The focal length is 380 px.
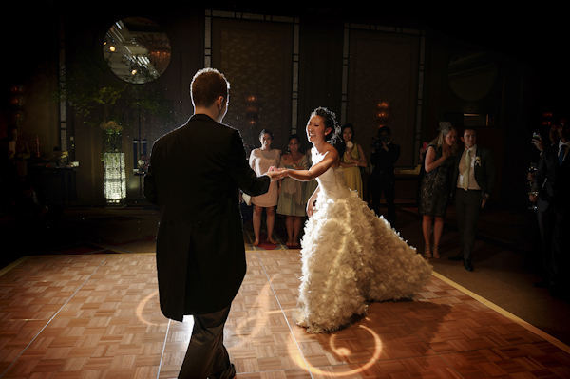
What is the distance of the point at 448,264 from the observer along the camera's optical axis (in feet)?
14.0

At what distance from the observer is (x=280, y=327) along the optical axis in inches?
106

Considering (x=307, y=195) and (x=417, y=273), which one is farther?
(x=307, y=195)

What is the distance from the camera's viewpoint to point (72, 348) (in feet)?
7.72

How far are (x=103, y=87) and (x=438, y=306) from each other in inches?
279

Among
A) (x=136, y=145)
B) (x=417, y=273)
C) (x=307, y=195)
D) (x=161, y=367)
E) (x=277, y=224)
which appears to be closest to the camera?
(x=161, y=367)

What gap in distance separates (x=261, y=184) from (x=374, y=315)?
1.70 metres

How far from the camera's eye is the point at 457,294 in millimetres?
3369

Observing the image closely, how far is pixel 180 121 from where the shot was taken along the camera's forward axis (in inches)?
314

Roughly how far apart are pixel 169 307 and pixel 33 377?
3.39ft

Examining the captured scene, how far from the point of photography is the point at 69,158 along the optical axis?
25.3 feet

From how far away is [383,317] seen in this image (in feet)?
9.43

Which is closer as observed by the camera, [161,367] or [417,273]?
[161,367]

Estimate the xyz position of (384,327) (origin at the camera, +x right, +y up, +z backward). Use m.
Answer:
(0.70, -0.98, -2.71)

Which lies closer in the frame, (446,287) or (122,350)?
(122,350)

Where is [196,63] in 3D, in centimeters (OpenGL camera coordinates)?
(-185, 264, -800)

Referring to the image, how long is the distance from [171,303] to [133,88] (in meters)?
6.87

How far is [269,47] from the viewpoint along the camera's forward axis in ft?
27.2

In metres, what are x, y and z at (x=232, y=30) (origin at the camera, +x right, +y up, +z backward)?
(-1.11, 3.35, -8.09)

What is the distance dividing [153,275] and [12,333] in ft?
4.23

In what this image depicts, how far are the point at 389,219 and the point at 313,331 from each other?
127 inches

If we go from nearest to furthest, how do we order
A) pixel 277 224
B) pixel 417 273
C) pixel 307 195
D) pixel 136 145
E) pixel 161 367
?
pixel 161 367, pixel 417 273, pixel 307 195, pixel 277 224, pixel 136 145

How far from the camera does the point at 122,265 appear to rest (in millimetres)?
3992
